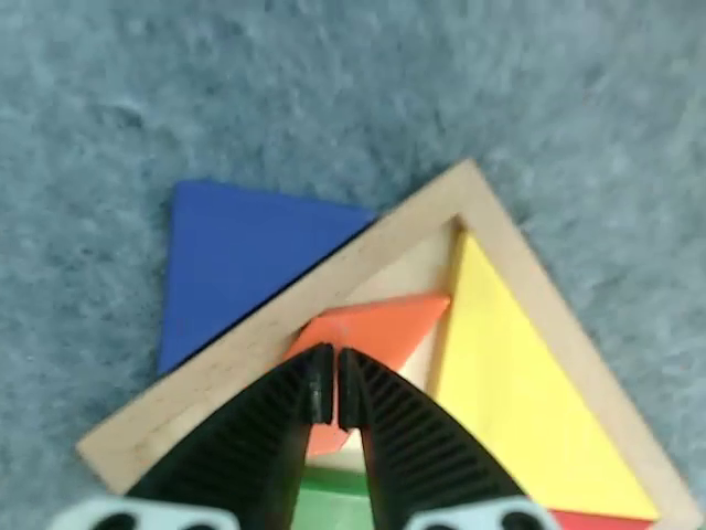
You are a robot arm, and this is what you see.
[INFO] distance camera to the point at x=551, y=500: 0.131 meters
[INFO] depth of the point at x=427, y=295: 0.124 meters
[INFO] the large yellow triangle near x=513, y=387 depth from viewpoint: 0.125 meters
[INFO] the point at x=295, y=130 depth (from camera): 0.120 meters
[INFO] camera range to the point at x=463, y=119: 0.122 meters
